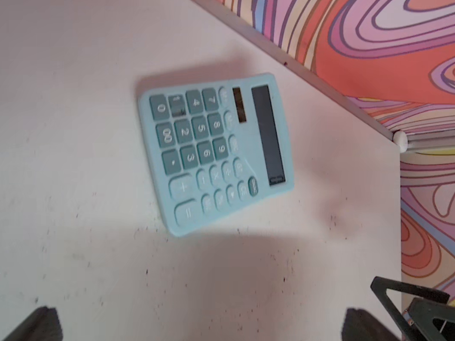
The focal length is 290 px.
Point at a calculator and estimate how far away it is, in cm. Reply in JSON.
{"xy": [216, 138], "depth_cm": 27.0}
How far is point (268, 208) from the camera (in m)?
0.344
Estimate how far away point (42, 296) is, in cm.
18.8
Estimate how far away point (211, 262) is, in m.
0.282
